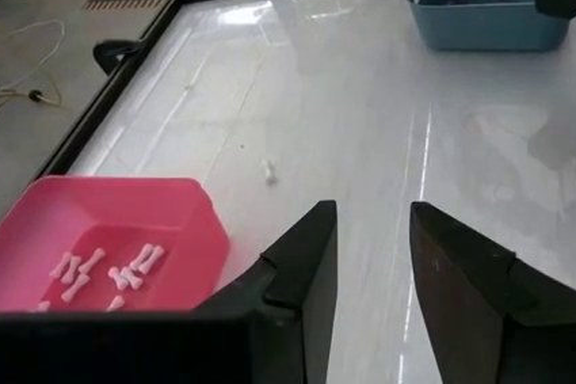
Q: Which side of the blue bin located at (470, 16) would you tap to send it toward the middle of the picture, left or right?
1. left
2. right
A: 2. right
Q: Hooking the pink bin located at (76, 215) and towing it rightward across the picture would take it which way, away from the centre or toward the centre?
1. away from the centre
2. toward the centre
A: 2. toward the centre
